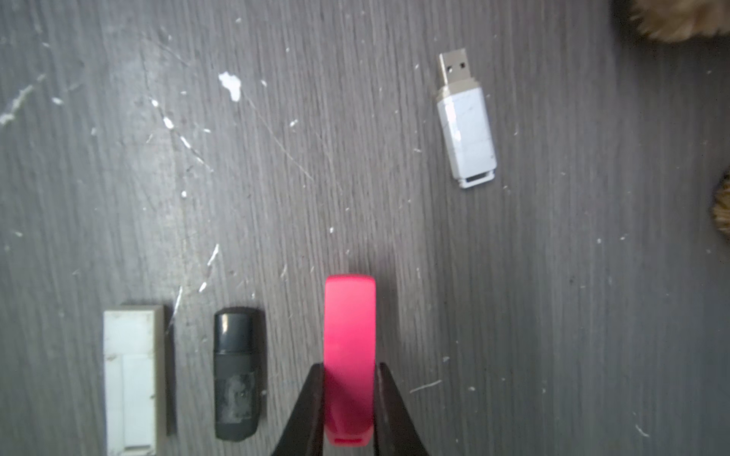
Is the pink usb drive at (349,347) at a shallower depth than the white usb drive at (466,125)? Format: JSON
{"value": true}
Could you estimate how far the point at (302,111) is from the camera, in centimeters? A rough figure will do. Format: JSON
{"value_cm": 11}
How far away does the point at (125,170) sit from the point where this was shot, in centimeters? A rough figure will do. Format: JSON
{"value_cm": 10}
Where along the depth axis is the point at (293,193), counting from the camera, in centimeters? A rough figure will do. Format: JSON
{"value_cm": 11}
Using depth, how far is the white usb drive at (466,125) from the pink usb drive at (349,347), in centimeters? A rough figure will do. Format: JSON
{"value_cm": 10}
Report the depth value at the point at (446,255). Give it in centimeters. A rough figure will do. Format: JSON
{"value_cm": 12}
